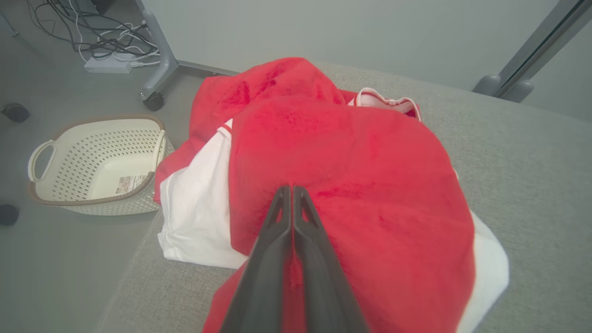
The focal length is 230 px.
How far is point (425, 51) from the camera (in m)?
0.492
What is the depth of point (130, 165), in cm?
65.9
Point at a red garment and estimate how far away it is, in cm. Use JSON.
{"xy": [364, 156], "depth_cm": 15.4}
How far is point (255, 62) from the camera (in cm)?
66.8
